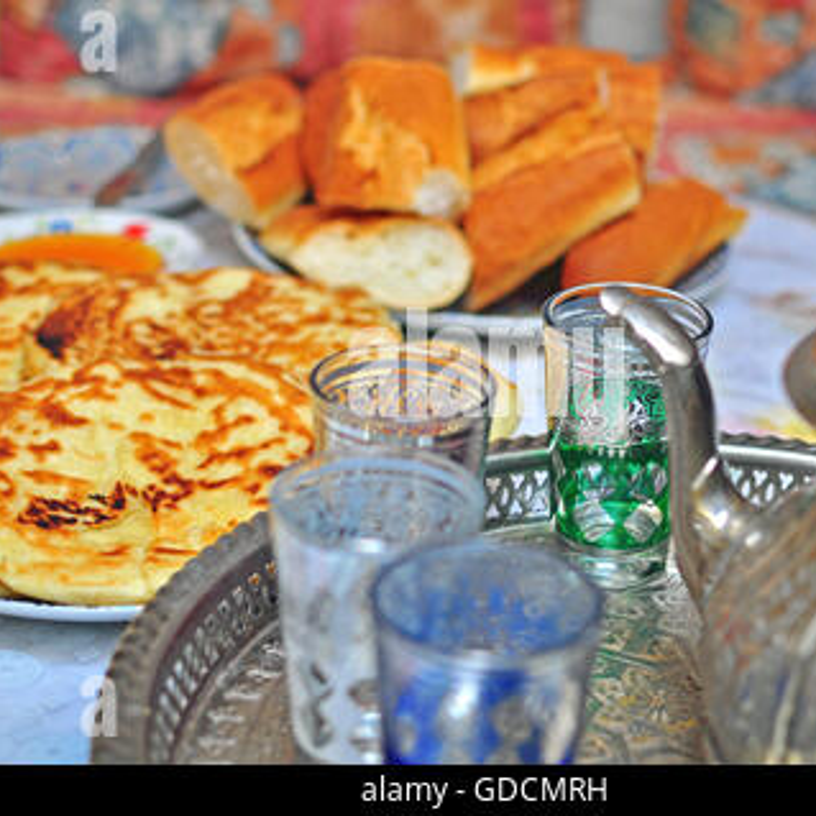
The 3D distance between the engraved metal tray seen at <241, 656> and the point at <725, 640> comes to sixteen centimetres.
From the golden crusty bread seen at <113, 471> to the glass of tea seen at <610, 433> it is nineteen centimetres.
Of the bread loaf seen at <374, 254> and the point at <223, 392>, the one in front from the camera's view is the point at <223, 392>.
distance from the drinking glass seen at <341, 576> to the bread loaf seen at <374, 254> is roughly fifty centimetres
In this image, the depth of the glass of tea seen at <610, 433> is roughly sixty-eight centimetres.
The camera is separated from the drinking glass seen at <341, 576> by fifty-four centimetres.
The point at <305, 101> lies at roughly one hundred twelve centimetres from the camera.
